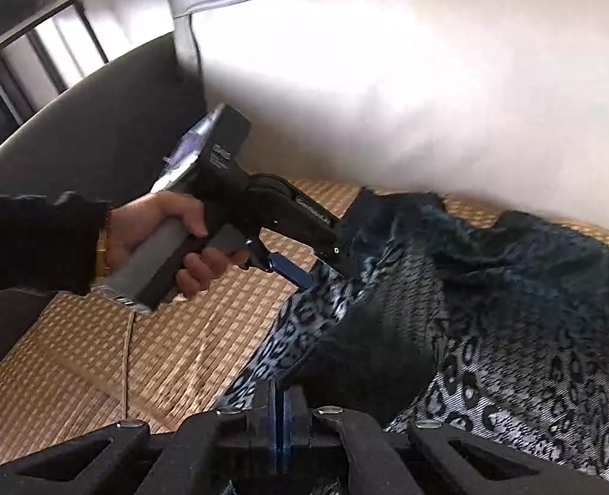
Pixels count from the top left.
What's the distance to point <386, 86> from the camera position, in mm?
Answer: 657 millimetres or so.
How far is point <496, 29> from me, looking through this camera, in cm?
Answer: That's 51.4 centimetres.
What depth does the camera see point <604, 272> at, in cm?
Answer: It's 47.0 centimetres away.
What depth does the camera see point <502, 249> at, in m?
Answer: I'd say 0.534 metres.
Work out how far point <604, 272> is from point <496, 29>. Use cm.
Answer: Around 34.4 centimetres, point to point.
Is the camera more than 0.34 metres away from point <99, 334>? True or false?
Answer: true
